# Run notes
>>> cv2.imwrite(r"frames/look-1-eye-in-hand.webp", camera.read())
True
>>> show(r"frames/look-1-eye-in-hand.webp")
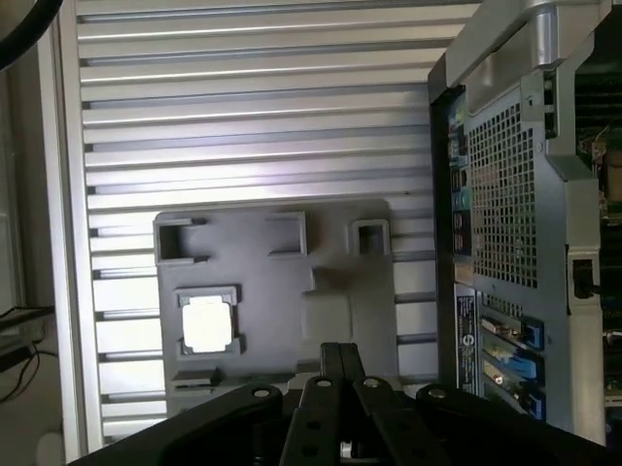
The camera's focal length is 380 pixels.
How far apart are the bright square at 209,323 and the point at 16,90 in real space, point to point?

Best guess: 127.6 centimeters.

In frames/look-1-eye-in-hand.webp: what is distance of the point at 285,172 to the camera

Approximately 35.5 centimeters.

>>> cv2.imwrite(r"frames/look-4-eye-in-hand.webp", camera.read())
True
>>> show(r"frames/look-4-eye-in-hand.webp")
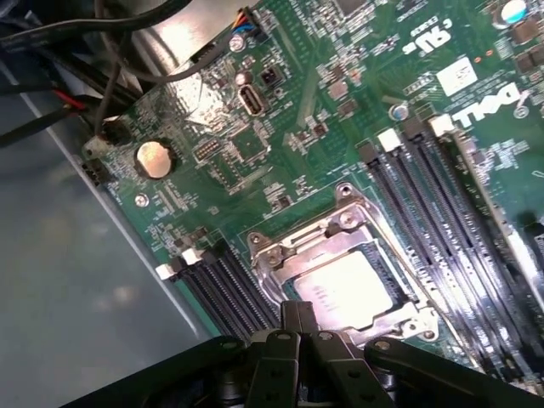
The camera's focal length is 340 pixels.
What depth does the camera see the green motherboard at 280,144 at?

It's roughly 16.9 centimeters from the lens.

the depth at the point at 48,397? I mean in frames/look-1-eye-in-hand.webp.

Estimated at 119.4 centimeters.

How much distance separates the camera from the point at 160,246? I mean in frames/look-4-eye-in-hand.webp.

Maybe 20.3 centimeters.

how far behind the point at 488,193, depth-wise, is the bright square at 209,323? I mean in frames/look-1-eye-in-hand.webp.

It's 6.7 centimeters deeper.

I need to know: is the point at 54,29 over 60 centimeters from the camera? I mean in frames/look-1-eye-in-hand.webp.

No

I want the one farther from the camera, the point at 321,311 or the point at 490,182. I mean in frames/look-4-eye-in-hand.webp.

I think the point at 321,311.

